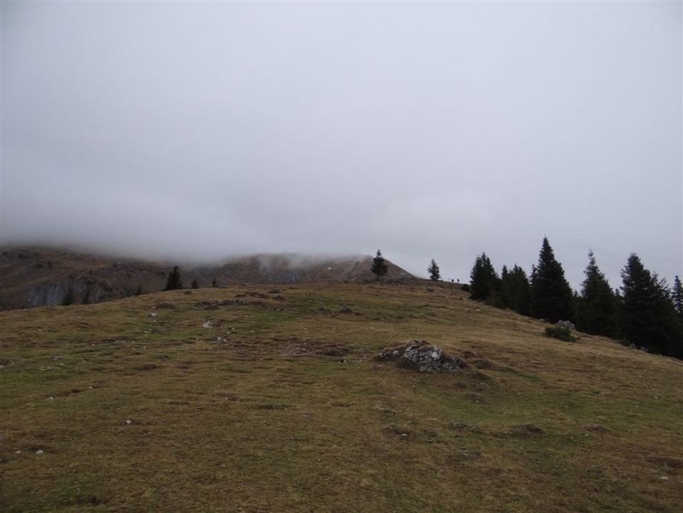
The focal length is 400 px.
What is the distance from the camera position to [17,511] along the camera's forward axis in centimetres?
994

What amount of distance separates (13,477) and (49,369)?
585 inches

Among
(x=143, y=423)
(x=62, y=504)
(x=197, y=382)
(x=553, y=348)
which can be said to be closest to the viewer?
(x=62, y=504)

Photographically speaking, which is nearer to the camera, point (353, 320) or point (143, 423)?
point (143, 423)

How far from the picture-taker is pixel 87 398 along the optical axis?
62.1 ft

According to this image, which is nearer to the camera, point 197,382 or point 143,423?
point 143,423

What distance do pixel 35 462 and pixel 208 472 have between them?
5.35 metres

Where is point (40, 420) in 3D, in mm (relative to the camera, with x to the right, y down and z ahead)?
(-11825, 6451, 15820)

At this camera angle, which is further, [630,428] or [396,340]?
[396,340]

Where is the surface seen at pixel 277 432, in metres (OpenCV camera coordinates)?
(-2.55, 6.97, 15.91)

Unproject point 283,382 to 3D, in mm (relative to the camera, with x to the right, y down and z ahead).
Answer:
(-3400, 7404, 23578)

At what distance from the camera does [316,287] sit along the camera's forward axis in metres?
72.0

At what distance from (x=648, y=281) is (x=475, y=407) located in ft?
182

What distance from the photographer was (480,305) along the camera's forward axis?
6662 cm

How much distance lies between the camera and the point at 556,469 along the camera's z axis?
1434cm

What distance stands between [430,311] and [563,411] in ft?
115

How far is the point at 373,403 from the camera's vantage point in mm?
20406

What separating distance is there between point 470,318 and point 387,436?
39494 millimetres

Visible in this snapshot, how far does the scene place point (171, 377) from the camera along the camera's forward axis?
75.9ft

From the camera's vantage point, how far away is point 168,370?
24.7 metres

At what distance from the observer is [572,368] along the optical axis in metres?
30.7

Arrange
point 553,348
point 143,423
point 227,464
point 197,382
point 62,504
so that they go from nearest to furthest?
point 62,504
point 227,464
point 143,423
point 197,382
point 553,348

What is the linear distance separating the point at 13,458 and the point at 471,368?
23.9m
